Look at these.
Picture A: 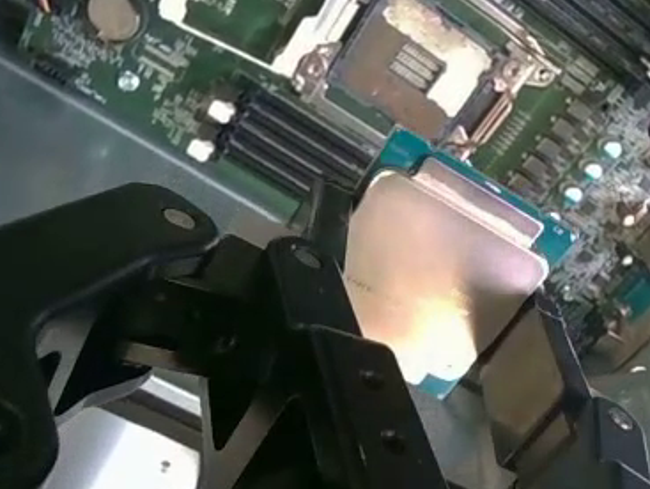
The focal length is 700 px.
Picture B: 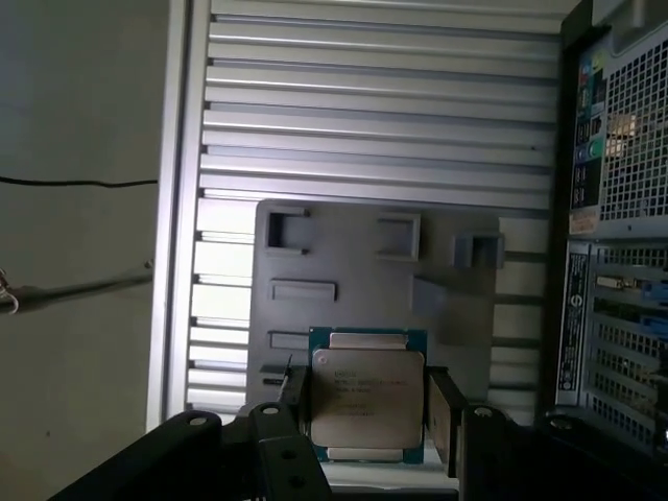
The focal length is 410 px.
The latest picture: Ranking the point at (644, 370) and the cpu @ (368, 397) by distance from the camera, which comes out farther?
The point at (644, 370)
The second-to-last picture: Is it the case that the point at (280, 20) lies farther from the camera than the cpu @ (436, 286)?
Yes
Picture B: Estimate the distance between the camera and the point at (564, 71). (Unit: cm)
34.9 cm
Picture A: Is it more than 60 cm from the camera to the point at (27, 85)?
No
